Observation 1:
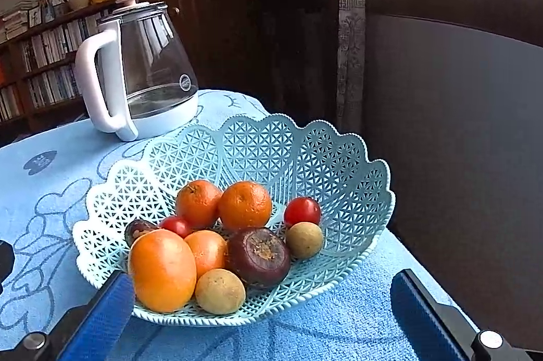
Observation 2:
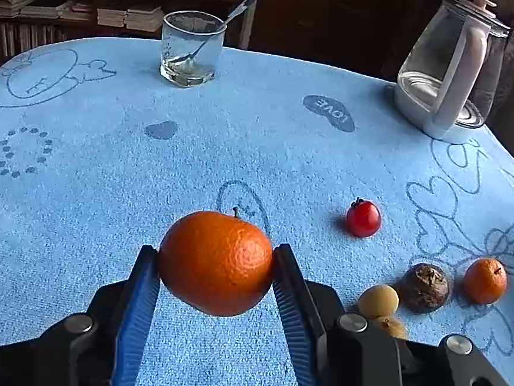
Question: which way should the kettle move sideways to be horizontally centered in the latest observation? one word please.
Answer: Left

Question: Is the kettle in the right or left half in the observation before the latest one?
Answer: Left

